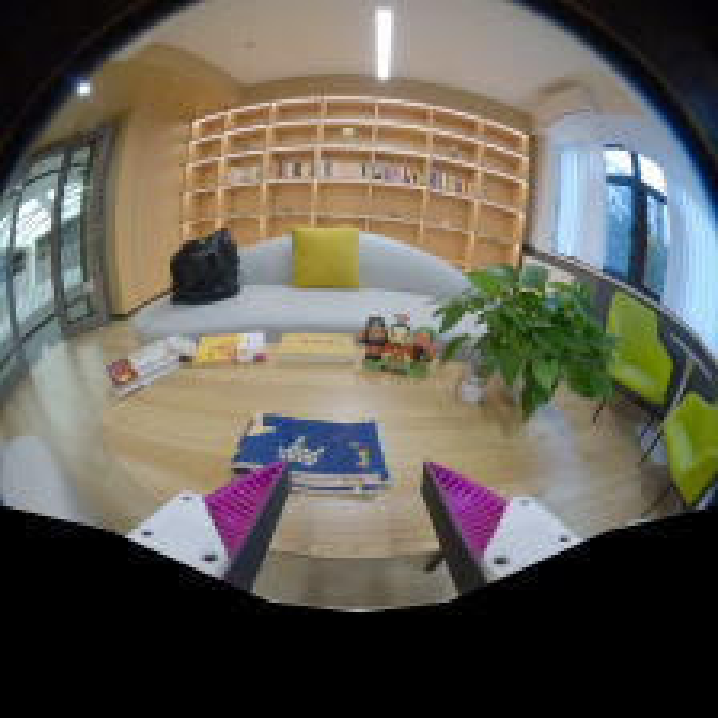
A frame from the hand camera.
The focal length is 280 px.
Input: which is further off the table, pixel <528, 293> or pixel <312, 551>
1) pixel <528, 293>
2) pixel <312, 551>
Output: 1) pixel <528, 293>
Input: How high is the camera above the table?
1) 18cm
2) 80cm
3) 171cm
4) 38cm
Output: 4) 38cm
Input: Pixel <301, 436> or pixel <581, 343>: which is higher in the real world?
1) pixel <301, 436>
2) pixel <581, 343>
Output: 2) pixel <581, 343>
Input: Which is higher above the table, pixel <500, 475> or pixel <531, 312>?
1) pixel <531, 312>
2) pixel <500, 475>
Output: 1) pixel <531, 312>
